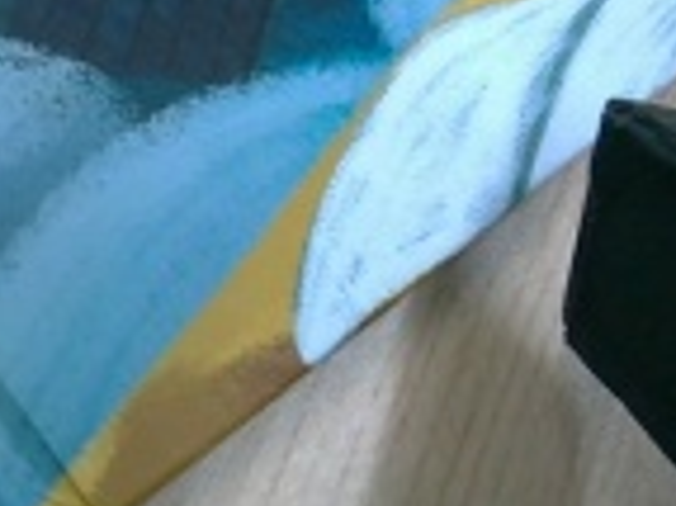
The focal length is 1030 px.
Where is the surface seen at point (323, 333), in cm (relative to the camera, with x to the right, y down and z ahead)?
(-0.2, 0.8, 10.4)

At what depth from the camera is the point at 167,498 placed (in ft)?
0.328

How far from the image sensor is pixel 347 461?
107 millimetres

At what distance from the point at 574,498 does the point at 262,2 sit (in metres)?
0.059

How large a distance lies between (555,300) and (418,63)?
0.097 ft

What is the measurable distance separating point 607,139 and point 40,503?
2.38 inches

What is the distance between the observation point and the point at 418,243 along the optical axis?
0.107 m

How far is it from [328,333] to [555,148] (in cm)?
3.1

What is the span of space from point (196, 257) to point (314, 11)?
0.031 metres

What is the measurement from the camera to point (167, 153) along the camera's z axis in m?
0.100

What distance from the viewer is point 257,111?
10.4cm

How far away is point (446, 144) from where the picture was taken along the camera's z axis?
10.9cm

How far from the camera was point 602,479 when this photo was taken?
114 millimetres

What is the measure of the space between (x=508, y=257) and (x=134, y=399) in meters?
0.043

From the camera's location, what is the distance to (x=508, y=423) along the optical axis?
11.3 cm

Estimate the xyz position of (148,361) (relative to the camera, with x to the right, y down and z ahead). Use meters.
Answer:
(-0.017, 0.010, 0.094)

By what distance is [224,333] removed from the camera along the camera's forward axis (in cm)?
9.7

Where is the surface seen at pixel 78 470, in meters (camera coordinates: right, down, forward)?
(-0.025, 0.021, 0.095)
